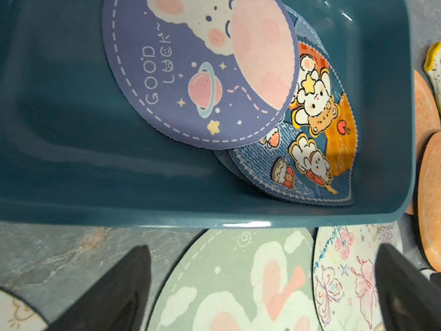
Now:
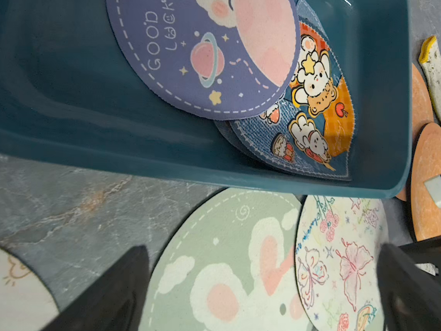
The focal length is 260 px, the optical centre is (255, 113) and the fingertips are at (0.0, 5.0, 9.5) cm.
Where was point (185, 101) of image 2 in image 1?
[184, 133]
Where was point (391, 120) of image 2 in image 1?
[394, 136]
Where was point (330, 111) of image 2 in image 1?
[331, 129]
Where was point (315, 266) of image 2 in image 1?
[330, 283]
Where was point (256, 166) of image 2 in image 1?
[256, 195]
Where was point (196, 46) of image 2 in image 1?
[193, 76]
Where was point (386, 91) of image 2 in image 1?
[388, 107]
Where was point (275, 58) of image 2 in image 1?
[273, 82]
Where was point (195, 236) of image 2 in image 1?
[196, 266]
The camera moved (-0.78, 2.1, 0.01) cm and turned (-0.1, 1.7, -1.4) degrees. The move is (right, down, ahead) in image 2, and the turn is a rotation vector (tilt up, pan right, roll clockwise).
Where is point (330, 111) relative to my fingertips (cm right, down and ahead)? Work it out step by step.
Same point in image 1: (331, 129)
Lens distortion: small
With the camera's turn undone = (331, 129) rotated by (0.1, -1.7, 1.4) degrees = (322, 130)
Shift in y = 130 - 111 = 19 px
Pixels from centre = 130 - 113 = 17 px
Depth = (focal length * move down - pixels from centre * move ahead) / shift = (260 * 2.1 - 17 * 0.01) / 19 = (546 - 0.17) / 19 = 545.83 / 19 = 28.7 cm
Right of the camera = (x - centre x) * depth / focal length = (330 - 255) * 28.7 / 260 = 8.3 cm
Down from the camera = (y - centre y) * depth / focal length = (111 - 113) * 28.7 / 260 = -0.2 cm
From the fingertips = (right, down, depth) - fingertips = (8.3, -0.2, 28.7) - (0.0, 5.0, 9.5) = (8.3, -5.2, 19.2) cm
Between the fingers? no
